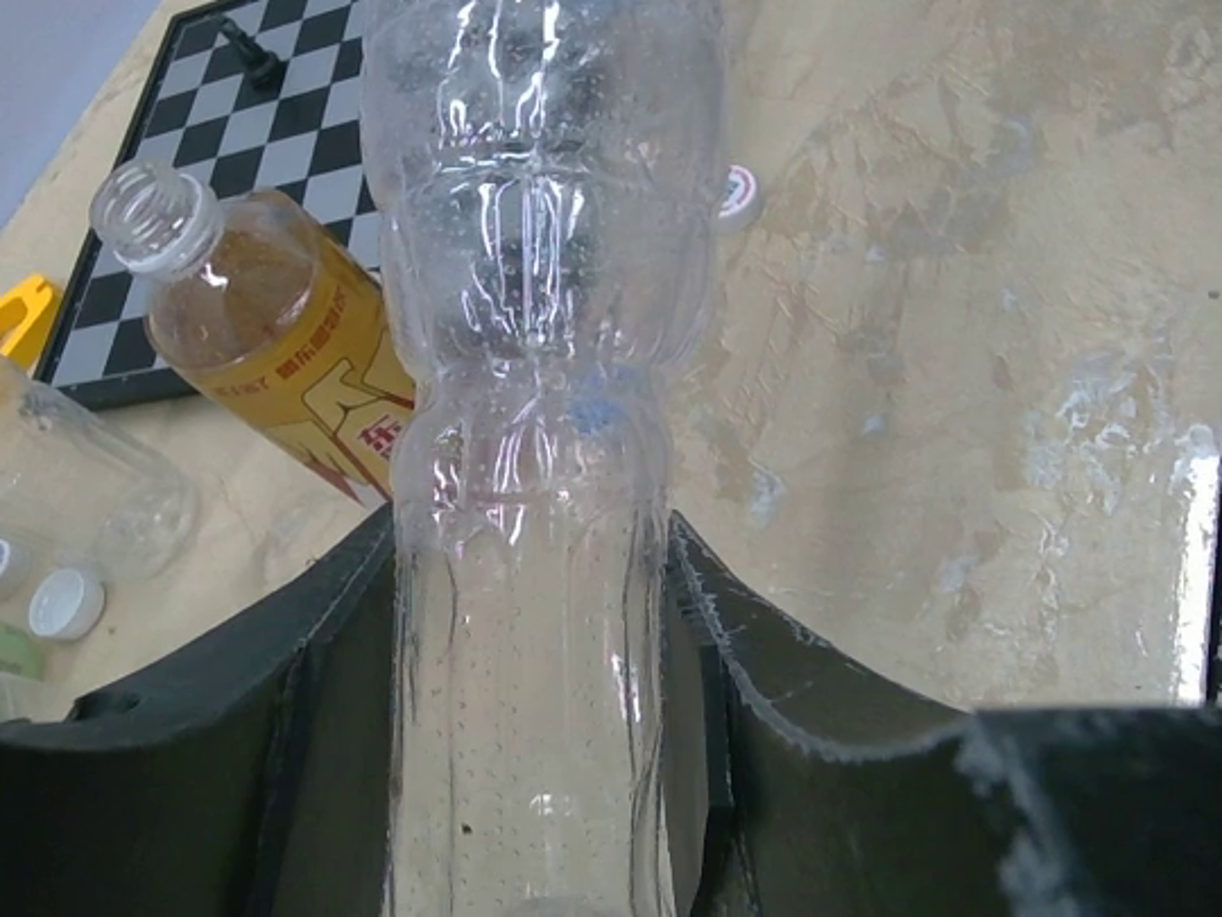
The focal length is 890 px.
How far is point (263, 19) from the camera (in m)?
0.572
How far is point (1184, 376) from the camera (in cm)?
29.4
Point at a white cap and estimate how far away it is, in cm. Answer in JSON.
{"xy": [64, 610], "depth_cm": 40.0}
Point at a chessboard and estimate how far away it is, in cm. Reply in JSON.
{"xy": [281, 134], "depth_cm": 50.2}
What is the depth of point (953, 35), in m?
0.397
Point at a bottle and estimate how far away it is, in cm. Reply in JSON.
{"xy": [265, 315], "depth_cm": 25.1}
